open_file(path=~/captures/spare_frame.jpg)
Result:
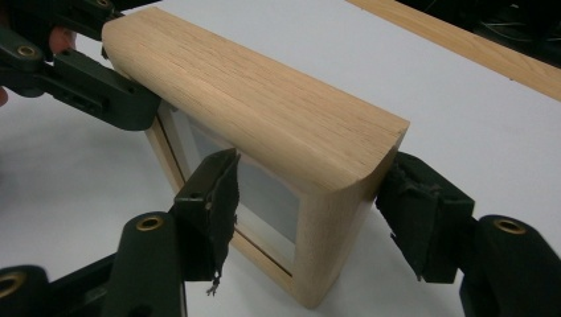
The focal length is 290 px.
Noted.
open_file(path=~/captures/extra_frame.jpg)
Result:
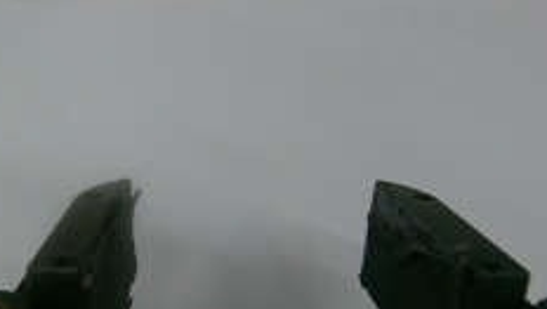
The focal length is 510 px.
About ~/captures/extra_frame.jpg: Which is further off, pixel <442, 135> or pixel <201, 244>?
Pixel <442, 135>
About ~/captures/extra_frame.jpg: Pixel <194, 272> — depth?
0.141 m
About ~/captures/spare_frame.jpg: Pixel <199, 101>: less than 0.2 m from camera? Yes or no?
Yes
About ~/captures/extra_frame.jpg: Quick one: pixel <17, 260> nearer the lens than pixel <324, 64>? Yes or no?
Yes
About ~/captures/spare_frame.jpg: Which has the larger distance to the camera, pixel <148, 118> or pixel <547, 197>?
Pixel <547, 197>
